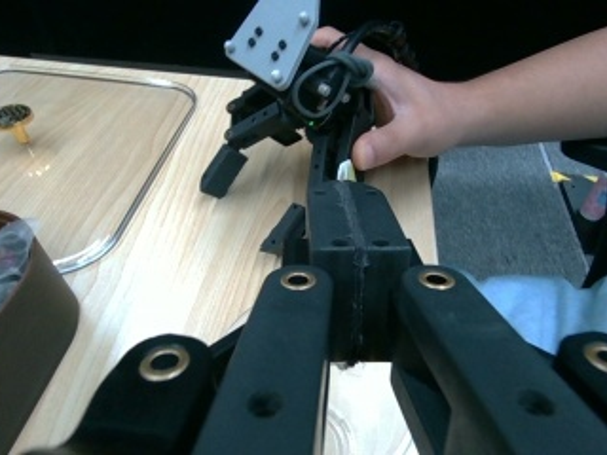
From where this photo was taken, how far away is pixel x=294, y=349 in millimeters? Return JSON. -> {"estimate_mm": 61}
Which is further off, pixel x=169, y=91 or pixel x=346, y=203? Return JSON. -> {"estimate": "pixel x=169, y=91"}
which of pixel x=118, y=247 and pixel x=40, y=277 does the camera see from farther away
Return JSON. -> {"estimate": "pixel x=118, y=247"}
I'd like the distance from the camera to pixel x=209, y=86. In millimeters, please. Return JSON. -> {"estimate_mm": 437}
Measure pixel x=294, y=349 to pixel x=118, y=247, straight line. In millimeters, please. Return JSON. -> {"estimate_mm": 265}
